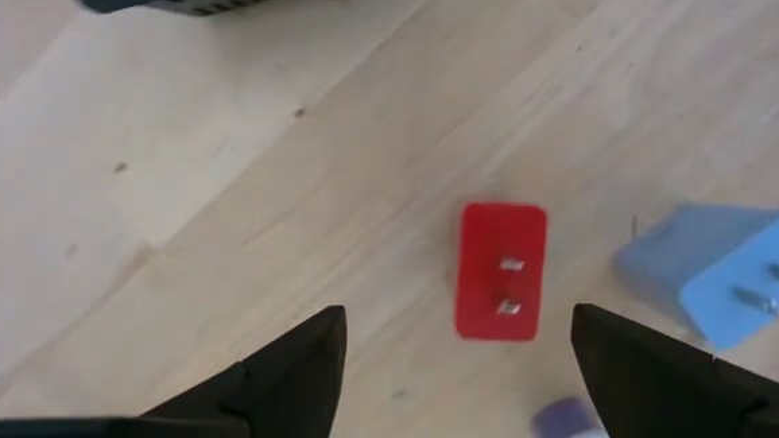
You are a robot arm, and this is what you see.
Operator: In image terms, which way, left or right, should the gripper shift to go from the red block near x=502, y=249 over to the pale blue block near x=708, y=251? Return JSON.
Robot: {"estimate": "right"}
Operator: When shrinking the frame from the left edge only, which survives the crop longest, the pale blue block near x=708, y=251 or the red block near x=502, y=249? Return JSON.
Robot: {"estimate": "the pale blue block"}
